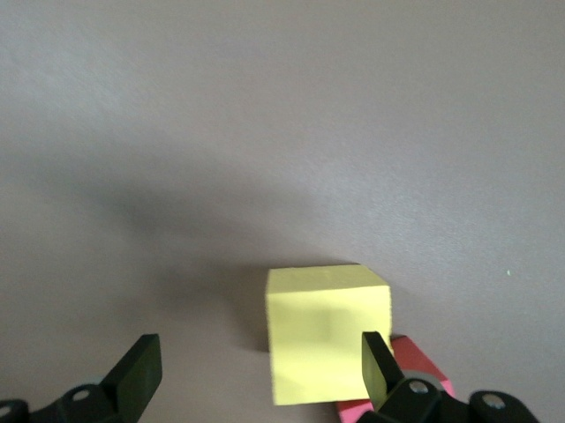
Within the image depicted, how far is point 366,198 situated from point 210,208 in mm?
102

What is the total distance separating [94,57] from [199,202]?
11.5 centimetres

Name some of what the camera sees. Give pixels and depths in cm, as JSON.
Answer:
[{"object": "red block", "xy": [411, 354], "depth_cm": 20.5}, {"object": "yellow block", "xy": [327, 343], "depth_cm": 17.1}]

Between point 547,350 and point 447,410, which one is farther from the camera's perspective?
point 547,350

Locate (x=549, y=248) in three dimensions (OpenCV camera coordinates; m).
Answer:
(0.177, 0.024, 0.226)

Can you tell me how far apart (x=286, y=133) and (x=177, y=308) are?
0.446 ft

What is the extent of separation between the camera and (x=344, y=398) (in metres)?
0.17

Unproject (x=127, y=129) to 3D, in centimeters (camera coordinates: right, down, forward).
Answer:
(-10.2, -5.4, 22.1)

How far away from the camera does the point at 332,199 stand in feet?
0.73

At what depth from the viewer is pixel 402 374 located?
11.5cm

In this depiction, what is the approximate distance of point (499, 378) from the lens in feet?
0.75

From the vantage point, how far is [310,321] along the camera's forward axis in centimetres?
17.1

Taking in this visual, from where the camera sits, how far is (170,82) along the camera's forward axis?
0.22 m

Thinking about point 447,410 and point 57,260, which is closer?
point 447,410

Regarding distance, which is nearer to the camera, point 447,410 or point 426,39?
point 447,410

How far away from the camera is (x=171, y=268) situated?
22.4 centimetres

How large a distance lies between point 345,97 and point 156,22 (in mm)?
131

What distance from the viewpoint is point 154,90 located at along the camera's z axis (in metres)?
0.22
